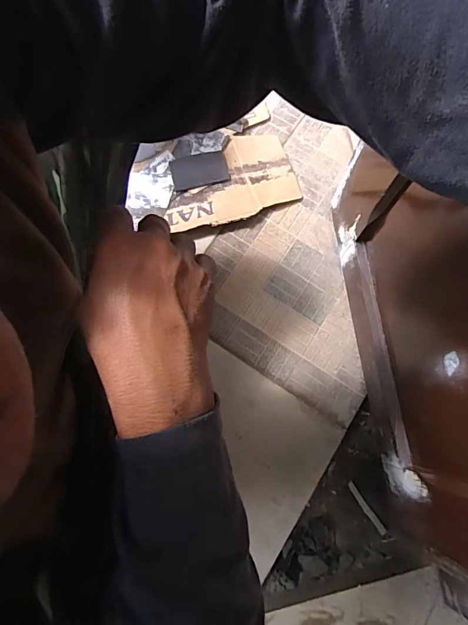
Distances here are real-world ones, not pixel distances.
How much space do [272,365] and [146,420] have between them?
0.563 meters

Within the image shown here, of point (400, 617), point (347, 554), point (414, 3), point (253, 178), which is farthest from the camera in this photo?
point (253, 178)

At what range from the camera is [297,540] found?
27.09 inches

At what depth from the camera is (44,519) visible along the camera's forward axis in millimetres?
272

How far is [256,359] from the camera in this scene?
75.2 centimetres

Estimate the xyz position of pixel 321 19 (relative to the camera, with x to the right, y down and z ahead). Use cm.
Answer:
(4.7, -15.8, 21.6)

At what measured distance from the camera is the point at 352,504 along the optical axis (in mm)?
712

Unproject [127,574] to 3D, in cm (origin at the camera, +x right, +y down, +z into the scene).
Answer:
(-5.5, 13.4, 20.5)

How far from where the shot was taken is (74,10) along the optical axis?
181mm

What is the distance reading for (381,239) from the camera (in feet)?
2.641

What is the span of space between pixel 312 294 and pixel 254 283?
117mm

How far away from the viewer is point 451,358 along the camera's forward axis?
48.0 cm

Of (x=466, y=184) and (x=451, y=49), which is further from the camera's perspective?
(x=466, y=184)

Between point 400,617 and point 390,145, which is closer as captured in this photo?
point 390,145

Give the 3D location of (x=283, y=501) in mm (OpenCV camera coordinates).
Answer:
(85, 323, 682)

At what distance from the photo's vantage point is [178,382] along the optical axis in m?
0.207

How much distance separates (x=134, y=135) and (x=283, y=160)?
64.2 centimetres

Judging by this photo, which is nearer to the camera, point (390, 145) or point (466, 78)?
point (466, 78)

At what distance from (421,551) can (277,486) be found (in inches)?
10.33

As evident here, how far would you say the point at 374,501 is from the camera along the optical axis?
0.712m

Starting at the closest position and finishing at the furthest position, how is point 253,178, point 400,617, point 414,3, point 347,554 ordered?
point 414,3 < point 400,617 < point 347,554 < point 253,178

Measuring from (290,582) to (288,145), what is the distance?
0.858 m

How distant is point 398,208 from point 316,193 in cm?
16.9
